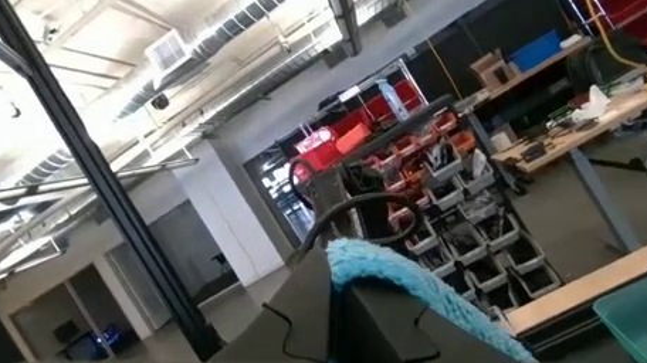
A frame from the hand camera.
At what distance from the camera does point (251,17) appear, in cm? I'd say 395.7 cm.
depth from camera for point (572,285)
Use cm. It's roughly 82.1 cm from the lens.
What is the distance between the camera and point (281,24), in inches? Roughly 179.7 in.
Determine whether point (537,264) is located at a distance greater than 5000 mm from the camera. No
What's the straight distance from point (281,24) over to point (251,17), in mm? I'd say 656 mm.
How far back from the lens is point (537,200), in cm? About 397.5 cm from the camera.
